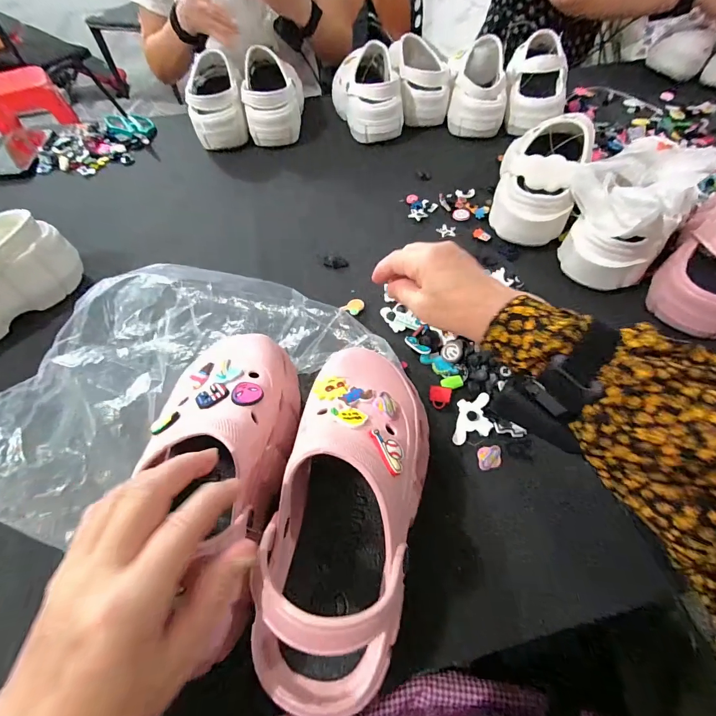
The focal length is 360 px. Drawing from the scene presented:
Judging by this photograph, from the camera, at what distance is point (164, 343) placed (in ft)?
1.175

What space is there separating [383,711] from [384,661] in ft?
0.918

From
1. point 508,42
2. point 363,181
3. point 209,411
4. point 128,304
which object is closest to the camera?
point 209,411

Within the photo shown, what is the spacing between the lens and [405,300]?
326mm

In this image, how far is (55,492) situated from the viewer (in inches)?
10.86

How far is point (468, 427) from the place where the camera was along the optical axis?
1.196 feet

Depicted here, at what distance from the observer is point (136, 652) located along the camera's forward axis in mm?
151

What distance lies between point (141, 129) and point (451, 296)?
79.3cm

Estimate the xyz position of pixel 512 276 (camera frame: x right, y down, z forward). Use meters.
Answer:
(0.198, -0.105, 0.467)

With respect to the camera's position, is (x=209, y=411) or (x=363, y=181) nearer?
(x=209, y=411)

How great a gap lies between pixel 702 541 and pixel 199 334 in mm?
413

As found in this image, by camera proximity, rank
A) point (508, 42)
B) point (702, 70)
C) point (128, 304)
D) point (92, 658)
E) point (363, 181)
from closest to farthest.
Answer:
point (92, 658) < point (128, 304) < point (363, 181) < point (702, 70) < point (508, 42)

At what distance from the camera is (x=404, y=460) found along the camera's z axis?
10.59 inches

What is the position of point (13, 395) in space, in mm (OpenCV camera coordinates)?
(-282, 31, 298)

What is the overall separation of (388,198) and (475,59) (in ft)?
1.176

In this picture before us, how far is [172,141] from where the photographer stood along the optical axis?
72.4cm

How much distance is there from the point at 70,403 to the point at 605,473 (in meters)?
0.423

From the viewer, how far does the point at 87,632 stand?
144 millimetres

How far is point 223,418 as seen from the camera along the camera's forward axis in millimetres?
269

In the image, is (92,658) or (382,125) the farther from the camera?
(382,125)

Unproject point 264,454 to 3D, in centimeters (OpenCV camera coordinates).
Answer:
(-7.5, 7.7, 29.2)

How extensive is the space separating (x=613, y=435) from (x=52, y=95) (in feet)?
8.102
